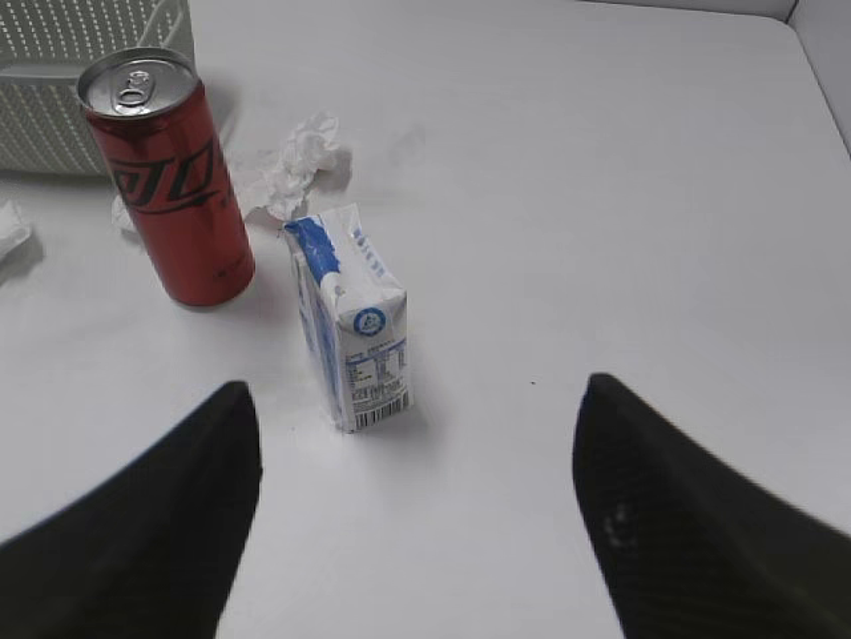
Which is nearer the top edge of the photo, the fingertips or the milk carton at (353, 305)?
the milk carton at (353, 305)
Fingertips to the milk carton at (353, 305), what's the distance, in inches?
6.2in
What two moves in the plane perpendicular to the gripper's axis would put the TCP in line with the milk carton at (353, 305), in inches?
left 1.0in; down 1.7in
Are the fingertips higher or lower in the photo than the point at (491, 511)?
higher
